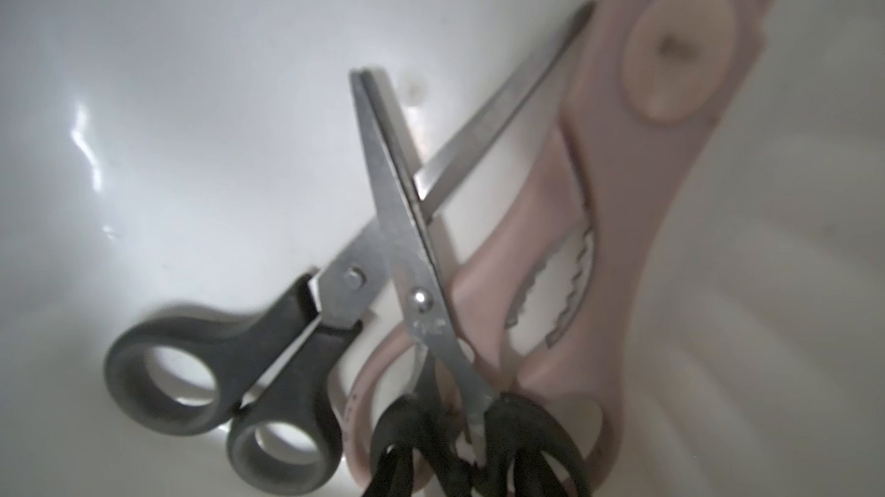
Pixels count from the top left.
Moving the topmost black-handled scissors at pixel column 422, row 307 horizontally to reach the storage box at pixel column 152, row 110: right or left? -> left
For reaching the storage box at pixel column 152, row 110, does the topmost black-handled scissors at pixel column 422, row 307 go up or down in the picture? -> up
